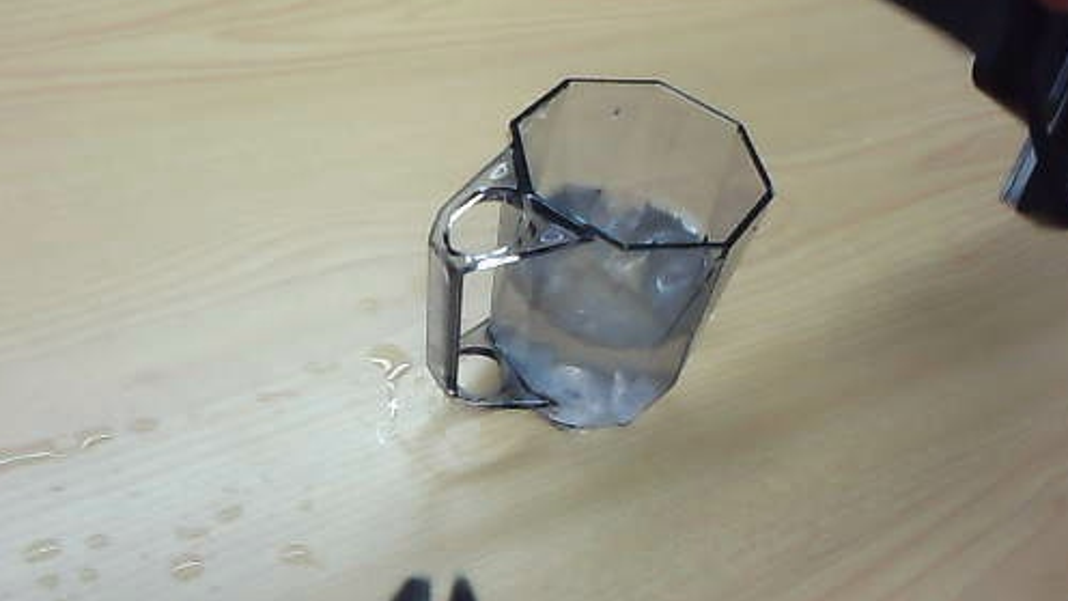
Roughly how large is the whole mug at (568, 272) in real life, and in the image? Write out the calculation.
Physical size: about 13.0 cm
Edges: (498, 406), (669, 84)
Apparent size = sqrt((669 - 498)^2 + (406 - 84)^2) = 365 px
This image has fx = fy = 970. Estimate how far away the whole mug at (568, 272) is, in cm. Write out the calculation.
Distance = focal length * physical size / apparent size = 970 * 13.0 / 365 = 34.5 cm
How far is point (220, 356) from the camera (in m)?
0.353
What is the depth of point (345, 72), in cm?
48.5
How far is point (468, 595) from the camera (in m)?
0.303
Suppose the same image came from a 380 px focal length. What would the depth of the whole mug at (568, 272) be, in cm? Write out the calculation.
Distance = focal length * physical size / apparent size = 380 * 13.0 / 365 = 13.5 cm
